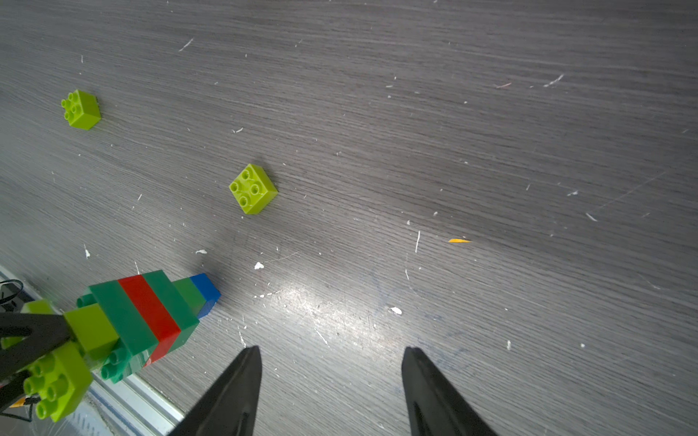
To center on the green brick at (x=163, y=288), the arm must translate left.
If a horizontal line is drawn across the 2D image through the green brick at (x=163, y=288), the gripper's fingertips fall below it.
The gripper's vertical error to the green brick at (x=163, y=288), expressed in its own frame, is 6.1 cm down.
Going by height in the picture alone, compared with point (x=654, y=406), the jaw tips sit higher.
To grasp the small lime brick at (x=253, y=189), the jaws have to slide left.
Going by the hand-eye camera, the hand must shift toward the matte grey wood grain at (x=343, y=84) up.
